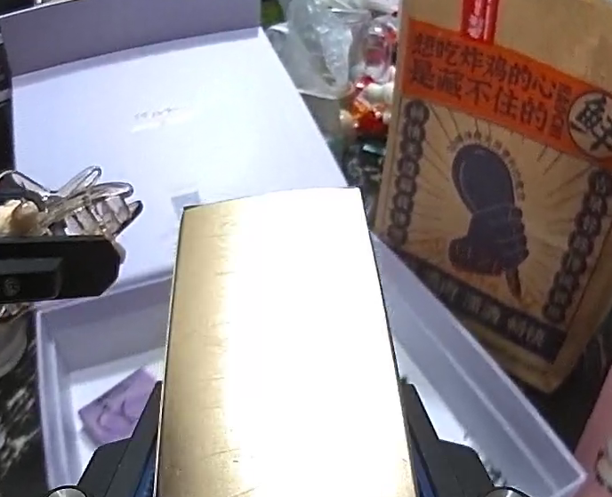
(1) How far does the camera sit from the lilac card?
Solution: 29.1 centimeters.
